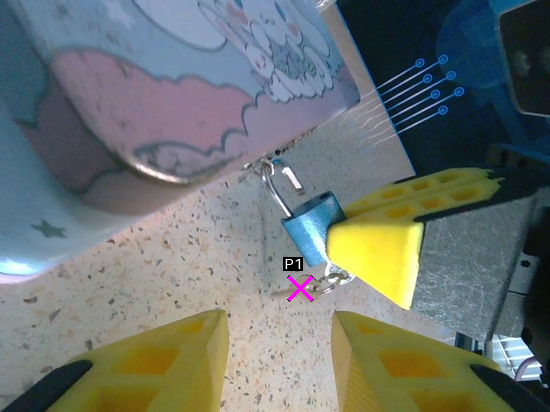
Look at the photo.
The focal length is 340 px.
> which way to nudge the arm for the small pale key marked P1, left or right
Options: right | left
right
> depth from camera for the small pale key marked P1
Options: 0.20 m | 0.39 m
0.20 m
